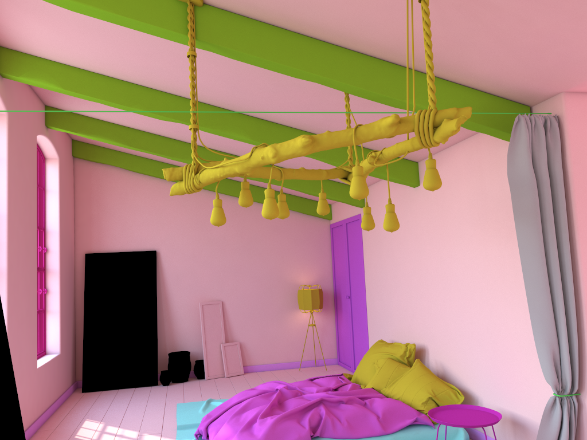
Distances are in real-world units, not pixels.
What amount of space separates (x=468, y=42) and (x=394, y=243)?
3680 millimetres

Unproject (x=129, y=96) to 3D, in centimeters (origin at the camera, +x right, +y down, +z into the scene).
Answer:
(-172, -136, 533)

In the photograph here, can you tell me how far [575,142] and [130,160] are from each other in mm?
7015

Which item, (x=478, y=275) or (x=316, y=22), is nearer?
(x=316, y=22)

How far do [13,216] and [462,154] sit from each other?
4730 millimetres

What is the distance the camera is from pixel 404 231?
6.39m

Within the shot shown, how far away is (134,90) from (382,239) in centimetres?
376

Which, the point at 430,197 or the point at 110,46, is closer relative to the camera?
the point at 110,46

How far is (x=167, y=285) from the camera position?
8793mm

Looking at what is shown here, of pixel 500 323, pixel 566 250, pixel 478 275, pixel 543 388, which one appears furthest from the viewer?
pixel 478 275

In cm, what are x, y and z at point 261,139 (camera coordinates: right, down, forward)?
(-36, -95, 559)

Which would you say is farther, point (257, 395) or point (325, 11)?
point (257, 395)

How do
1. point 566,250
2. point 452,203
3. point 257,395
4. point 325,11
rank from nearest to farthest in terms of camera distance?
1. point 325,11
2. point 566,250
3. point 452,203
4. point 257,395

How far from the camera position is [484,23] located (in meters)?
3.10

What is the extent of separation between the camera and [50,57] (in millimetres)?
5115

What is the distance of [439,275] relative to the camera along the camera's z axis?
5.56 meters

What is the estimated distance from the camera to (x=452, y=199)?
207 inches

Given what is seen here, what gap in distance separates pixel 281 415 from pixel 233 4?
11.3 feet

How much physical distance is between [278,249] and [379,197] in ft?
8.92

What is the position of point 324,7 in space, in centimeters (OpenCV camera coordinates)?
(20, -141, 328)

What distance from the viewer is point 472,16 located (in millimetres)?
3064

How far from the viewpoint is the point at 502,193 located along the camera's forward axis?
4433 millimetres

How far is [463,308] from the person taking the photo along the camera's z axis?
5.10m
